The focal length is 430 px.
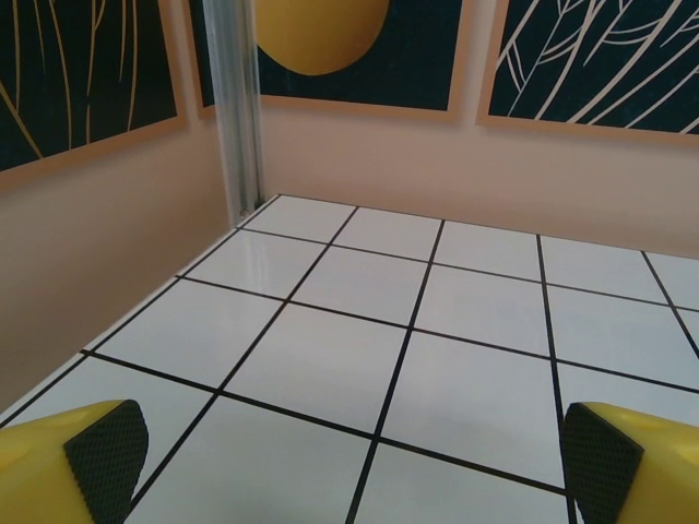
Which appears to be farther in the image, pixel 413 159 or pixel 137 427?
pixel 413 159

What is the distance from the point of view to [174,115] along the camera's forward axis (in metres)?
0.416

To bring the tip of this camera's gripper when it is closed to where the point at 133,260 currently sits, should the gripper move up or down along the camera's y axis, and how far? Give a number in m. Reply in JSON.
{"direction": "up", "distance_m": 0.038}

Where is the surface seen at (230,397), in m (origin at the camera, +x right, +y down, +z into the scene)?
(-0.071, 0.081, 0.262)

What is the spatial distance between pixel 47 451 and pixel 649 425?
10.3 centimetres

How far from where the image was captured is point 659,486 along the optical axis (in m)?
0.066

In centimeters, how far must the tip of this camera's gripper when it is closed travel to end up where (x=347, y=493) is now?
14.2

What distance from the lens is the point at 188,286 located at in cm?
36.3

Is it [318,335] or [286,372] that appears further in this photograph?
[318,335]

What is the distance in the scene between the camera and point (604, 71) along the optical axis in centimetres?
39.0

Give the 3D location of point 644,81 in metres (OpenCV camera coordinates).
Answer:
(0.268, -0.165, 0.385)

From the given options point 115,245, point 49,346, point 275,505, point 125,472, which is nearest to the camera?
point 125,472

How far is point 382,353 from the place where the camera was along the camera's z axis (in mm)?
299

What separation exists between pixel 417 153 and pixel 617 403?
312mm

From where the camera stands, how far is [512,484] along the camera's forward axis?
0.218 meters

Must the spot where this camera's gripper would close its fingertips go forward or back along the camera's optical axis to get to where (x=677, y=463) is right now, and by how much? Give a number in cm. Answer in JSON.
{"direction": "back", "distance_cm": 2.9}

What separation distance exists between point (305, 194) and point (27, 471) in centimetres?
49.4

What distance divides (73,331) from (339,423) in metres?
0.225

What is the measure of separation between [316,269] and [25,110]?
0.780 feet

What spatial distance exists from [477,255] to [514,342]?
12.3 cm

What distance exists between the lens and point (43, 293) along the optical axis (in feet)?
0.982

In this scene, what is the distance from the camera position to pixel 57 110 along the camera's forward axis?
0.301 metres

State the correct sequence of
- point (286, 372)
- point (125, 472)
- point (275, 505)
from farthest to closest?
point (286, 372) → point (275, 505) → point (125, 472)

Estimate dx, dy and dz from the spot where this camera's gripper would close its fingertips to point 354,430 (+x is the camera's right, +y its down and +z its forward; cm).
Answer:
(0.3, 6.0, 15.0)

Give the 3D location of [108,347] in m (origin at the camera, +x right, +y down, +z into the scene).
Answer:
(-0.165, 0.057, 0.296)

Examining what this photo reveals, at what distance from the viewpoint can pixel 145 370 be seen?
0.916ft

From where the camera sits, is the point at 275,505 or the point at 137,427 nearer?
the point at 137,427
